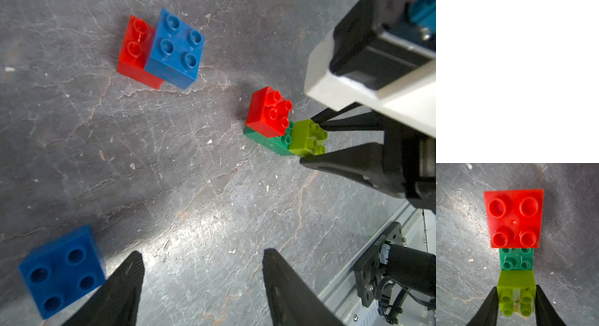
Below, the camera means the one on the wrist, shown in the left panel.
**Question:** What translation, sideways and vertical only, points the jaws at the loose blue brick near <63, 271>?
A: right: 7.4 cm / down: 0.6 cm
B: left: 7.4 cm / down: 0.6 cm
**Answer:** B

